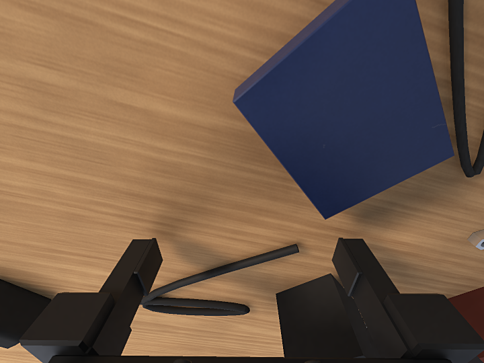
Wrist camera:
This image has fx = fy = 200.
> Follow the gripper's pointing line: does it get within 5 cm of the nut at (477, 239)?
no
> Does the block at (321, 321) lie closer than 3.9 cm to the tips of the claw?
no
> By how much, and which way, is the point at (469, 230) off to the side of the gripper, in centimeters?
12 cm to the right
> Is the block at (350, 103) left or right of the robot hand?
right
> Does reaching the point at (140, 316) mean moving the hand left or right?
left
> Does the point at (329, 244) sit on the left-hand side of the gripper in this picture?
no
